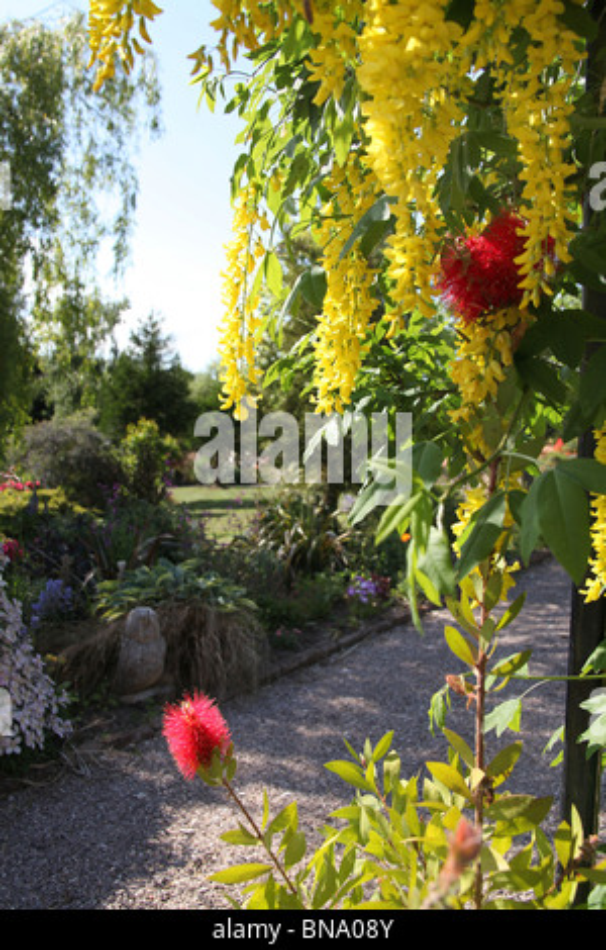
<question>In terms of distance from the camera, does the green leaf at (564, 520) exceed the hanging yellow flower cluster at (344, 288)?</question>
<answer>No</answer>
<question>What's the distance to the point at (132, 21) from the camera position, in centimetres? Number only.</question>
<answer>91.2</answer>
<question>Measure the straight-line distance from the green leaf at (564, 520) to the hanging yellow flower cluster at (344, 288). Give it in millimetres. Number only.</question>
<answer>309</answer>
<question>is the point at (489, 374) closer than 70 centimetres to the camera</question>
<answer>No</answer>
